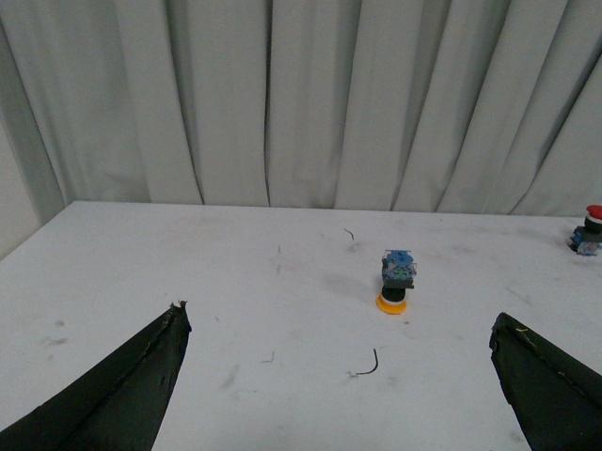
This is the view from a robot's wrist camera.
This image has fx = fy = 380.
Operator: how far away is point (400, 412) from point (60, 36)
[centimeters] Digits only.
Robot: 63.2
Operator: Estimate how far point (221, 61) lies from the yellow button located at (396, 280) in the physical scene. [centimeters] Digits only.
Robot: 38.3
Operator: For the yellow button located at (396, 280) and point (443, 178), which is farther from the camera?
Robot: point (443, 178)
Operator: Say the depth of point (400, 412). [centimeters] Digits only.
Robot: 35.3
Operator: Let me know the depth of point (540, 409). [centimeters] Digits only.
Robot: 8.2
